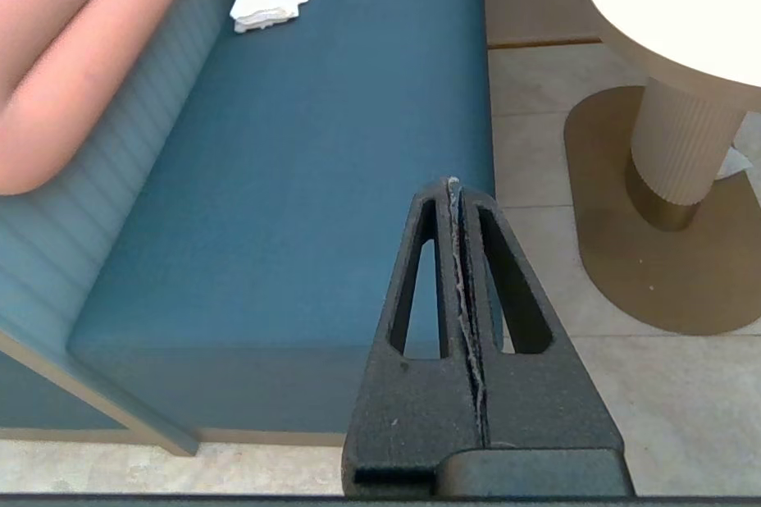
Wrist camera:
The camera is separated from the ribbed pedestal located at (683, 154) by 39.3 inches.
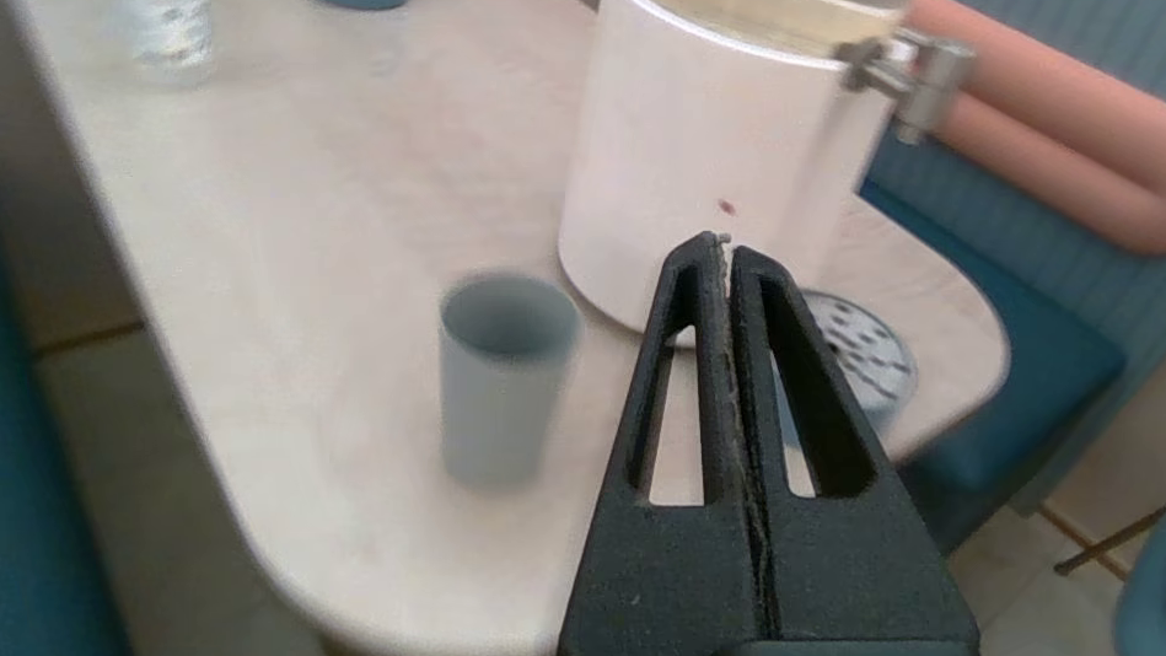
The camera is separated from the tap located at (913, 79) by 18.8 inches.
